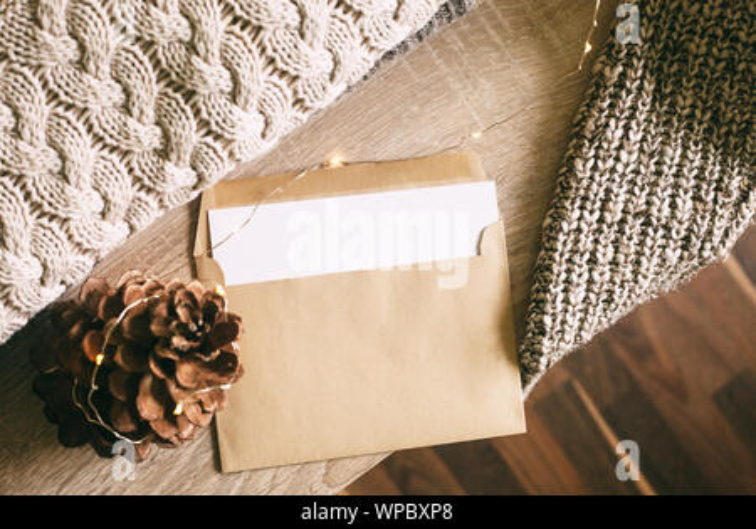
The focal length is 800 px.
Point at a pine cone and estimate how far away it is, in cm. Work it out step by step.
Pixel: (138, 363)
Edge pixels: (39, 395), (241, 328)
Span in the image = √((241 − 39)² + (395 − 328)²) = 213 px
True span ≈ 10.1 cm
Depth = focal length × true span / span in the image = 800 × 10.1 / 213 = 37.9 cm
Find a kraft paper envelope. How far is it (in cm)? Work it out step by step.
Pixel: (367, 338)
Edge pixels: (242, 361), (511, 311)
Span in the image = √((511 − 242)² + (361 − 311)²) = 274 px
True span ≈ 14.6 cm
Depth = focal length × true span / span in the image = 800 × 14.6 / 274 = 42.6 cm
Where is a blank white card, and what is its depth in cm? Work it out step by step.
Pixel: (353, 232)
Edge pixels: (215, 249), (498, 212)
Span in the image = √((498 − 215)² + (249 − 212)²) = 285 px
True span ≈ 15.2 cm
Depth = focal length × true span / span in the image = 800 × 15.2 / 285 = 42.7 cm
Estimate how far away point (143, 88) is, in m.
0.346
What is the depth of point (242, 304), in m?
0.422
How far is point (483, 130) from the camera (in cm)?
42.7
